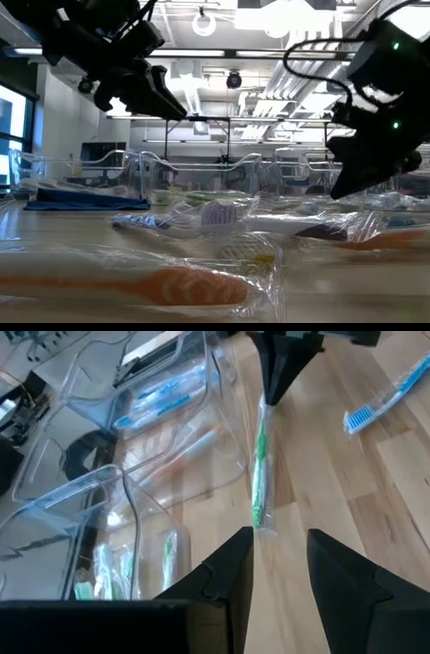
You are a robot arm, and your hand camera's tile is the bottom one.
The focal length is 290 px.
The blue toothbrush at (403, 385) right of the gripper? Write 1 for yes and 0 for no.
1

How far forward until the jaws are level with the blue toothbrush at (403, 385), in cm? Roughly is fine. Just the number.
21

